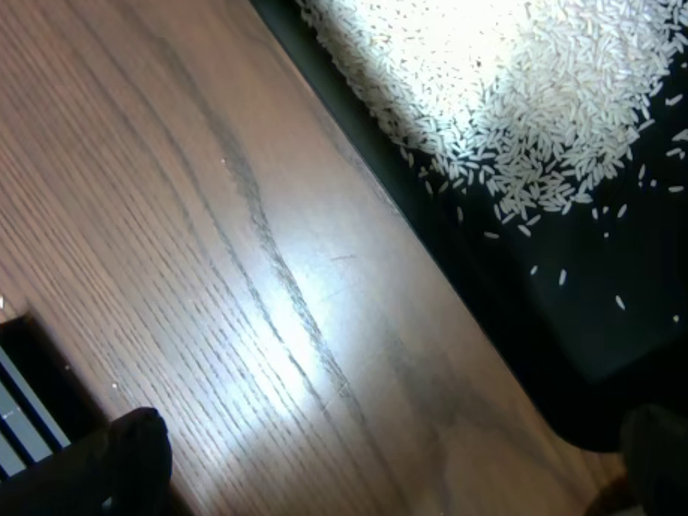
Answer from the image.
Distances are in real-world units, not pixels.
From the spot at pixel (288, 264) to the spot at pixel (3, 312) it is 166 millimetres.
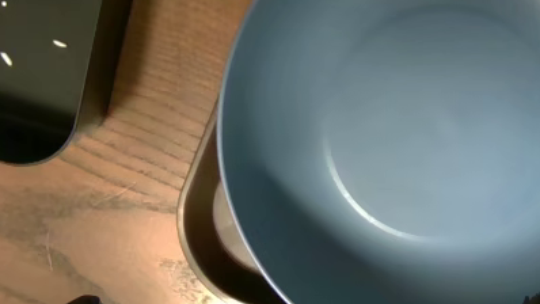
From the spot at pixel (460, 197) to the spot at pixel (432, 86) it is 57 millimetres.
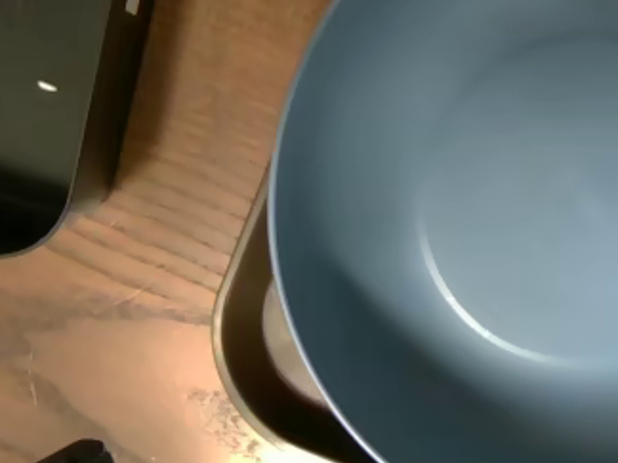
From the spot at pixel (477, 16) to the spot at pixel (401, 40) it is 33 millimetres.
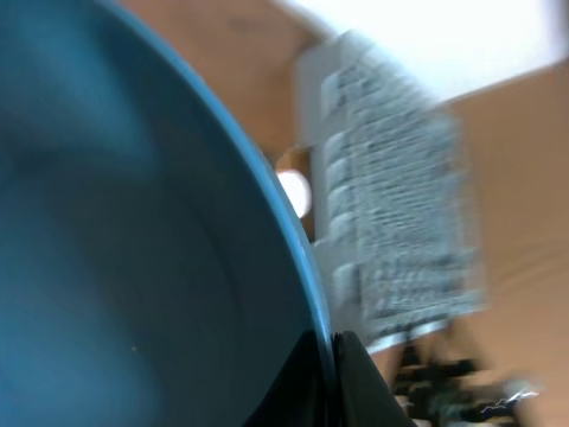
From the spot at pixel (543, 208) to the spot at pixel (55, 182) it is 1007 millimetres.
